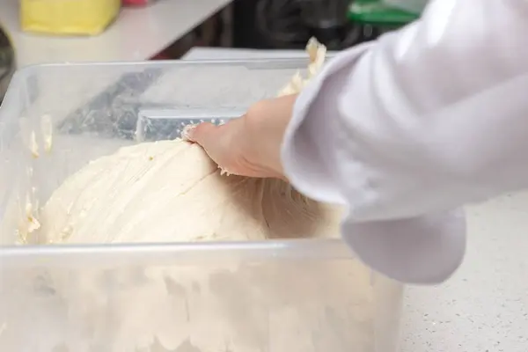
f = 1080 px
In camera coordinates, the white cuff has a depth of 31.7 inches.
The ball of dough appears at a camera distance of 43.6 inches.
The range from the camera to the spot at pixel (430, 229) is 33.2 inches.
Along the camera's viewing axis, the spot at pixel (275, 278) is 36.5 inches out.
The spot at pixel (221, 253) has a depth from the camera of 35.7 inches.
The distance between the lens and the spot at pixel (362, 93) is 31.3 inches.
